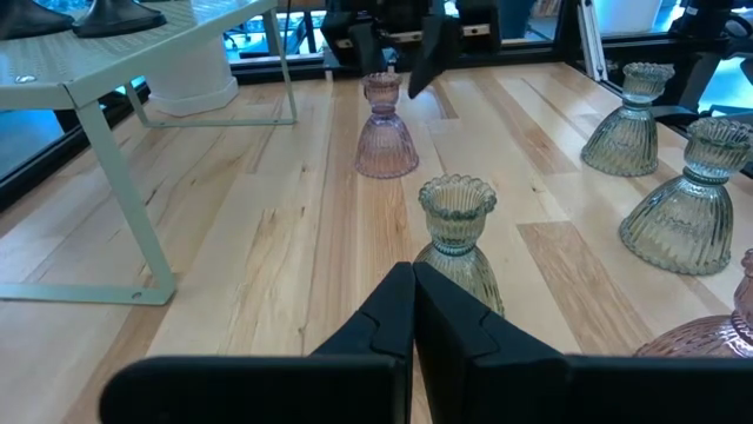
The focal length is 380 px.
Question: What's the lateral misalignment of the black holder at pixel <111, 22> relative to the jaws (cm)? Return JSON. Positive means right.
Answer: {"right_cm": -22.3}

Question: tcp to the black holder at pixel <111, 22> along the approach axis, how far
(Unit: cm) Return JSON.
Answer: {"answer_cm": 23.4}

